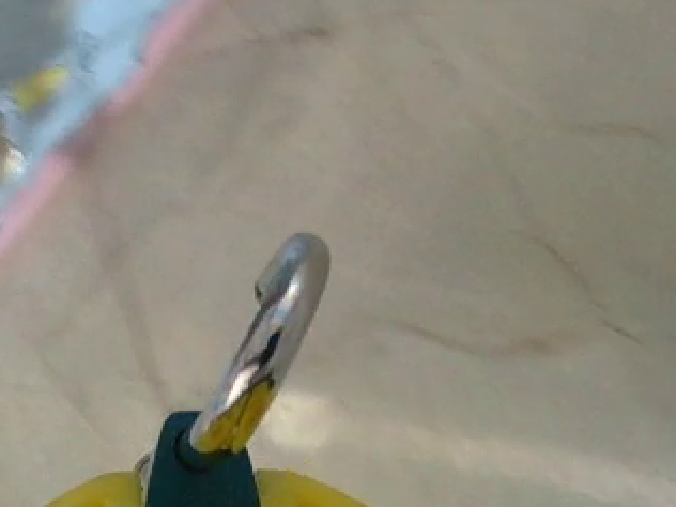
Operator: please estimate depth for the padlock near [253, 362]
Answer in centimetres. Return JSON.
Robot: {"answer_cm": 9.1}
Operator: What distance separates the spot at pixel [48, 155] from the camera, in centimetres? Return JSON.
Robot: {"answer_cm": 14.2}
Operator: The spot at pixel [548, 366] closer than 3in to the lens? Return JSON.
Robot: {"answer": false}
